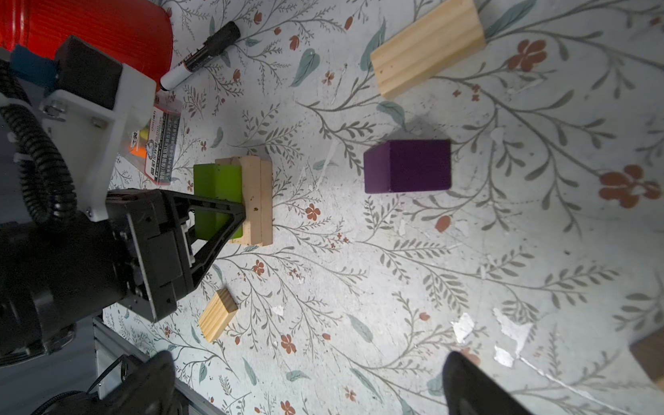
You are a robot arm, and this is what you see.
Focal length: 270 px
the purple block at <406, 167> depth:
16.7 cm.
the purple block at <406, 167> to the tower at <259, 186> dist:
13.3 cm.
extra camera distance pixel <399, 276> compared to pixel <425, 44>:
3.0 cm.
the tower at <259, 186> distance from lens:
24.1 cm.
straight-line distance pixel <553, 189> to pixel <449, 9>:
10.7 cm.
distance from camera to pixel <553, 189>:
15.1 cm.
